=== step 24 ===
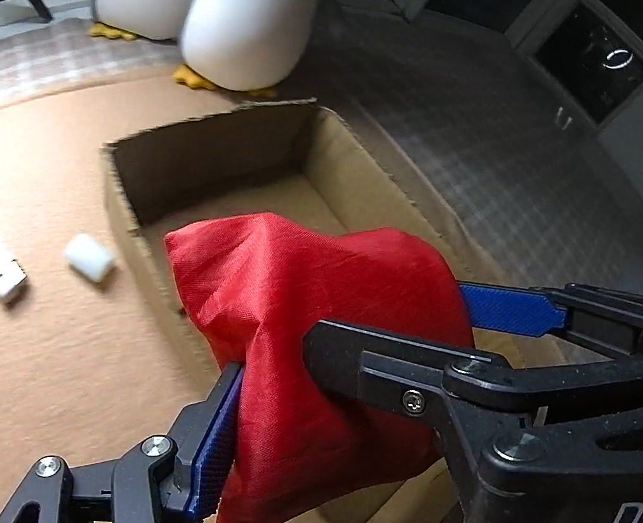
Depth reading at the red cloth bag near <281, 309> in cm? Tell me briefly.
Roughly 9.4cm.
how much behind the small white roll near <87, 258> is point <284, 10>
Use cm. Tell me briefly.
Estimated 5.3cm.
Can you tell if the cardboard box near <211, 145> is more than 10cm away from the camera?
yes
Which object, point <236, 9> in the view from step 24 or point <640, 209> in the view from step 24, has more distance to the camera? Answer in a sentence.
Point <640, 209> in the view from step 24 is further away.
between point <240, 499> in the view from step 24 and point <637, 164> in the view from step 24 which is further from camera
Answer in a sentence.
Point <637, 164> in the view from step 24 is deeper.
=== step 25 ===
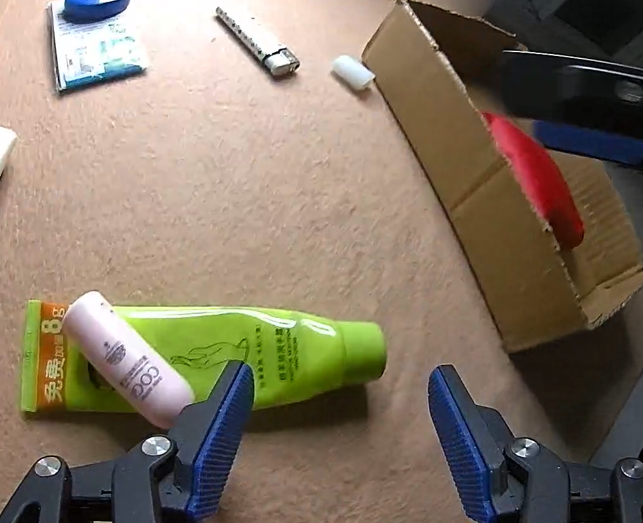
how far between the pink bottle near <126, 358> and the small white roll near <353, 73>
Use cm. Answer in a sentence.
That's roughly 23.5cm.
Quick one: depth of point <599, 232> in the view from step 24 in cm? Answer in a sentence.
It's 55.4cm away.
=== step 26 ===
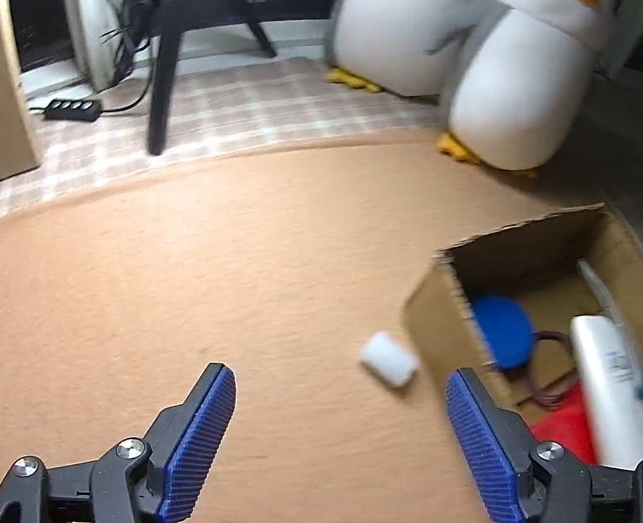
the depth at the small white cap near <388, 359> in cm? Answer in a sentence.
The small white cap near <388, 359> sits about 21.7cm away.
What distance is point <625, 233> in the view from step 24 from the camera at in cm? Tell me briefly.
Approximately 63.0cm.
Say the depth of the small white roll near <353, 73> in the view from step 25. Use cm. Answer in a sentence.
It's about 25.6cm away.
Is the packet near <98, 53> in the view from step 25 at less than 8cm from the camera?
no
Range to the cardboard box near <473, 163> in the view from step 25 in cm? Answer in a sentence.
It's 20.6cm away.
